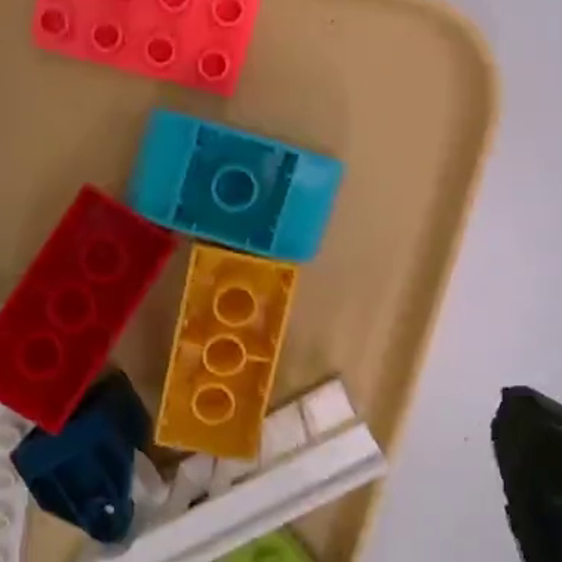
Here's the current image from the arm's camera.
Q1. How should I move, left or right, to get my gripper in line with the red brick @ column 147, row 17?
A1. Left

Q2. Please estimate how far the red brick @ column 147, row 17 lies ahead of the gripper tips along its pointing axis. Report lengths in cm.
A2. 11.2 centimeters

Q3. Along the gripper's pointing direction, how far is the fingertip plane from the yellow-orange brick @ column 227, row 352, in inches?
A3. 2.8 inches

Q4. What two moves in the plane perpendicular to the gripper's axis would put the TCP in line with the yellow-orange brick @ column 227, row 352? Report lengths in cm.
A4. Right 0.3 centimeters, then down 4.5 centimeters

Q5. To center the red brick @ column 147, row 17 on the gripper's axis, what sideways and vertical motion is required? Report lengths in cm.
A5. Left 2.1 centimeters, then up 4.9 centimeters

